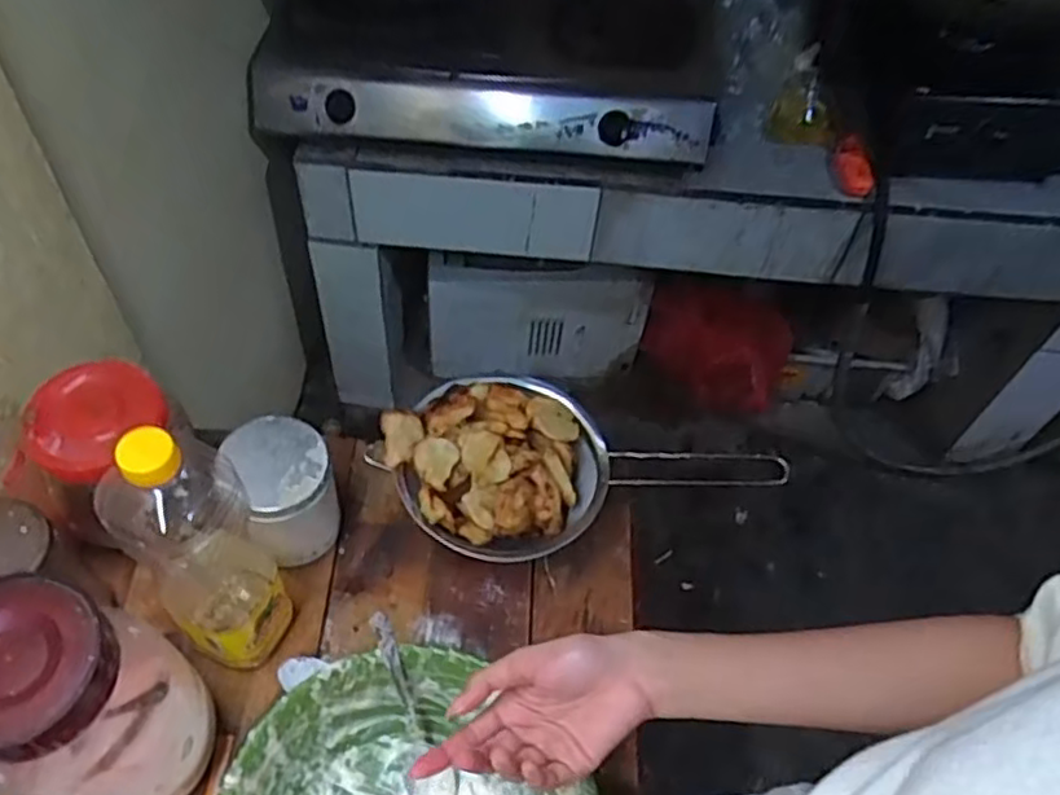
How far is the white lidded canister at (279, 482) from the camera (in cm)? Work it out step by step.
Endpoints: (257, 417), (318, 561)
Physical size ≈ 13.0 cm
Apparent size = sqrt((318 - 257)^2 + (561 - 417)^2) = 156 px
Focal length ≈ 790 px
Distance = focal length * physical size / apparent size = 790 * 13.0 / 156 = 65.8 cm
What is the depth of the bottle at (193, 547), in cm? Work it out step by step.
Endpoints: (122, 435), (278, 646)
Physical size ≈ 18.0 cm
Apparent size = sqrt((278 - 122)^2 + (646 - 435)^2) = 262 px
Distance = focal length * physical size / apparent size = 790 * 18.0 / 262 = 54.3 cm
